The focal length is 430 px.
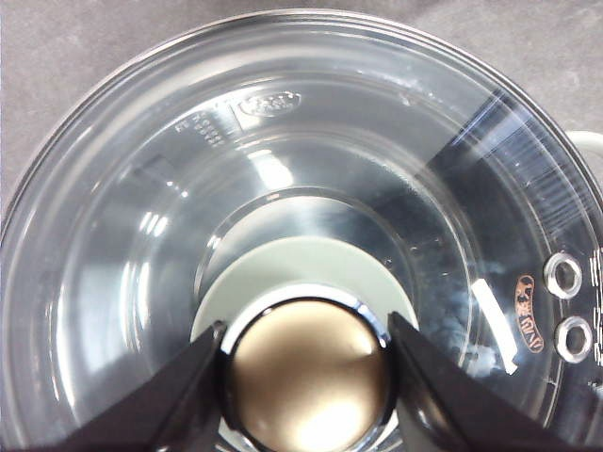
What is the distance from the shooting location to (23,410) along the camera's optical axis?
0.508 ft

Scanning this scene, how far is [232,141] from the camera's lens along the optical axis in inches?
7.62

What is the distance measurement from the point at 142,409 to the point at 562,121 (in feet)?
1.085

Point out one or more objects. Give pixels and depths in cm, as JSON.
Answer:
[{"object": "lid knob", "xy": [310, 372], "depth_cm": 9.3}]

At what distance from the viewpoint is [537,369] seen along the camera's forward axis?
17.7 cm

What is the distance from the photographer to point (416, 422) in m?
0.085

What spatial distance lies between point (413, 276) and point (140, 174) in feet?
0.545

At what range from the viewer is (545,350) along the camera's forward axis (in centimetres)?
17.5

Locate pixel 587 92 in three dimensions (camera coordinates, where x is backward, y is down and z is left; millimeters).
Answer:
(-308, -95, -196)

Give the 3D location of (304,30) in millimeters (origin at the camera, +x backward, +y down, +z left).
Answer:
(-163, -74, 3)

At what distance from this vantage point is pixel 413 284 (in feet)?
0.862

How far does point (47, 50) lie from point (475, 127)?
11.74 inches

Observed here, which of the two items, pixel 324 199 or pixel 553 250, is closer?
pixel 553 250

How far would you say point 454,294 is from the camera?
242mm

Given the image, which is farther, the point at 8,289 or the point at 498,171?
the point at 498,171

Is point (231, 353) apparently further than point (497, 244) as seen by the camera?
No

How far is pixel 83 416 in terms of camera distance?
16.6 centimetres

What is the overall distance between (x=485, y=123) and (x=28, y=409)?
0.674ft
